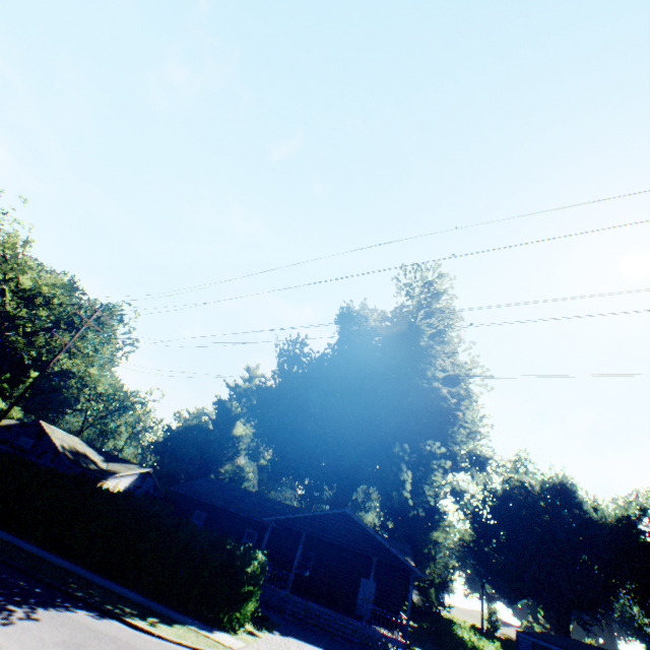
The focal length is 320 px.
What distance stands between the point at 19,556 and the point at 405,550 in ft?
87.4

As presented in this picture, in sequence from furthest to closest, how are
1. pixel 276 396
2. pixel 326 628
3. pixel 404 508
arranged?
1. pixel 276 396
2. pixel 404 508
3. pixel 326 628

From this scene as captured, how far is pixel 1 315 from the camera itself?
138ft

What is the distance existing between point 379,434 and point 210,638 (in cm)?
1592

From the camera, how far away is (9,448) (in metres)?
28.7

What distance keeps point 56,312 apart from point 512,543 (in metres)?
71.7

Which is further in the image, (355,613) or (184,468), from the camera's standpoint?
(184,468)

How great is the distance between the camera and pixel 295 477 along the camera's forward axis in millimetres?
35969

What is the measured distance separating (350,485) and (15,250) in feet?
149

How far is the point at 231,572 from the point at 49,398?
75.9 m

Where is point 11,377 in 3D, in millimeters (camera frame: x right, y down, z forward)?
(-59591, 9948, 61812)

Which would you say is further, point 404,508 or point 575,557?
point 575,557

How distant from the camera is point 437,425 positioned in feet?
119

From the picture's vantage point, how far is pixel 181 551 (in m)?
15.8

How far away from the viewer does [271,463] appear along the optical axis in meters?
41.8

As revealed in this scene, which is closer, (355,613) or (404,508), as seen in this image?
(355,613)

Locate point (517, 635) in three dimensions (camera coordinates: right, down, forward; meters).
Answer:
(20.56, 33.15, 34.72)

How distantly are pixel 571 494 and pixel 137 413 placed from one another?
228ft

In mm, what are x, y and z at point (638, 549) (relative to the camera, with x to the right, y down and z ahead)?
(34767, 24962, 36062)

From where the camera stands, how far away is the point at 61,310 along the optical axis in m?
45.8

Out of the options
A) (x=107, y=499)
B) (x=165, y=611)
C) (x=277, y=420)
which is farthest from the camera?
(x=277, y=420)

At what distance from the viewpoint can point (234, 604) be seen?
14.4 metres

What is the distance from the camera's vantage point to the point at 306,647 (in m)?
15.1
